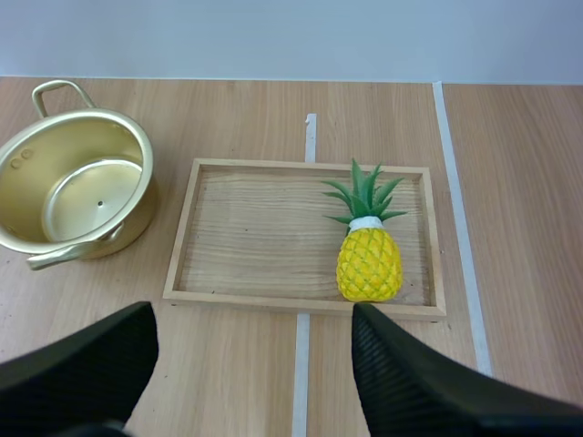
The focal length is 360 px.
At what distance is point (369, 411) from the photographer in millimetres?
94

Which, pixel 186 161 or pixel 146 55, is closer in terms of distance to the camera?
pixel 186 161

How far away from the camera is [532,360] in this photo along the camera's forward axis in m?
0.317

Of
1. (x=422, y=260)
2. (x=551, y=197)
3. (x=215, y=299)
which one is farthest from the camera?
(x=551, y=197)

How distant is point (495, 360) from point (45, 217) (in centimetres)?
47.8

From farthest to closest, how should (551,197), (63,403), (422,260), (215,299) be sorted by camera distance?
(551,197) → (422,260) → (215,299) → (63,403)

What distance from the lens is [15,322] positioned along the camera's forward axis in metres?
0.349

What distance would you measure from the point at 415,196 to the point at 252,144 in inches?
7.86

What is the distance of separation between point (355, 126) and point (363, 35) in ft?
0.335

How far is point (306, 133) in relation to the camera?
1.430ft

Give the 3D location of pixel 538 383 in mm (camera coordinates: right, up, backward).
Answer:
(215, -143, -308)

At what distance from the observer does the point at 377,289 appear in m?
0.290

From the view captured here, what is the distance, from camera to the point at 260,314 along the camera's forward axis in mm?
344

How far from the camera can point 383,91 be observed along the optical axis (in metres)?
0.460

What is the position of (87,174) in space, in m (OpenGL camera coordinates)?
(-0.241, 0.055, -0.410)

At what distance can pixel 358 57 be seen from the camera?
0.437 meters

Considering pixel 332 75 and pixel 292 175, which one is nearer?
pixel 292 175

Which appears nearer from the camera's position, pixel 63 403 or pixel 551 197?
pixel 63 403

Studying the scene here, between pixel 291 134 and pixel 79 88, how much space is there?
23.6cm

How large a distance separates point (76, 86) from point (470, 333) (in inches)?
18.35

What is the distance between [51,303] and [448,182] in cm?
44.1

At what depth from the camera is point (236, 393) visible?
315 mm

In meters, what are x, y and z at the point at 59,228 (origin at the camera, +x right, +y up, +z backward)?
(-0.256, -0.008, -0.383)
